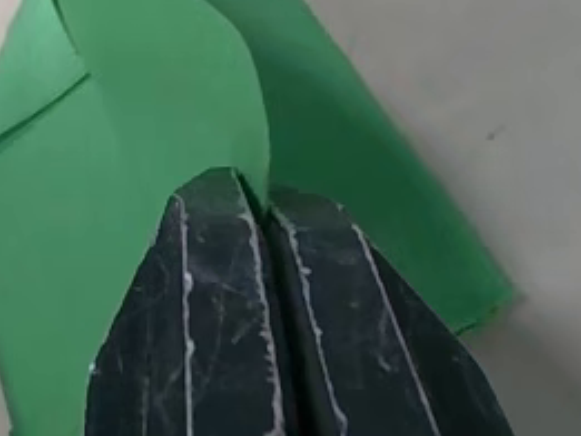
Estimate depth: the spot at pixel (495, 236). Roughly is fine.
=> 115 mm
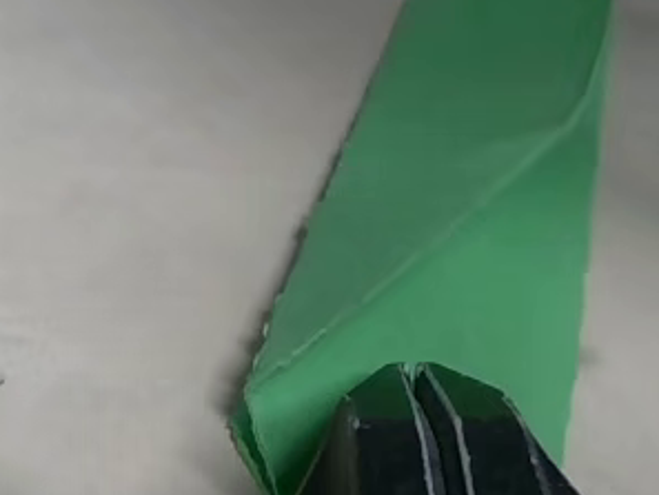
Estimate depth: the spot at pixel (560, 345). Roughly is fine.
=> 111 mm
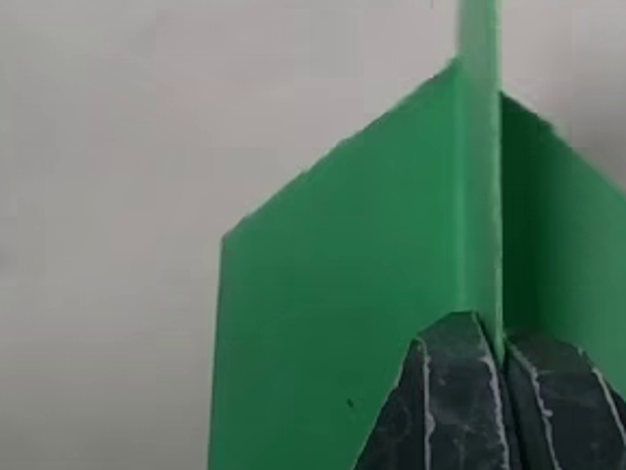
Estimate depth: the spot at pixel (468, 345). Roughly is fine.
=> 80 mm
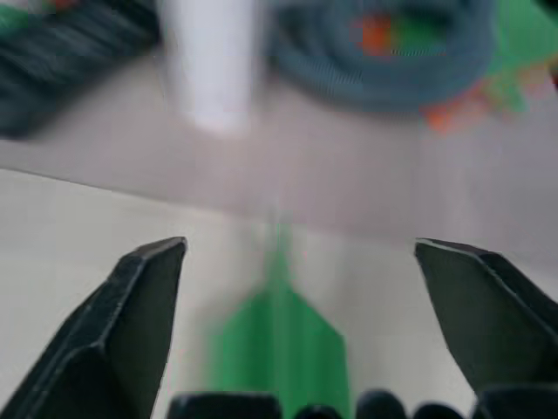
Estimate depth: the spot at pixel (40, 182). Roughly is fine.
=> 208 mm
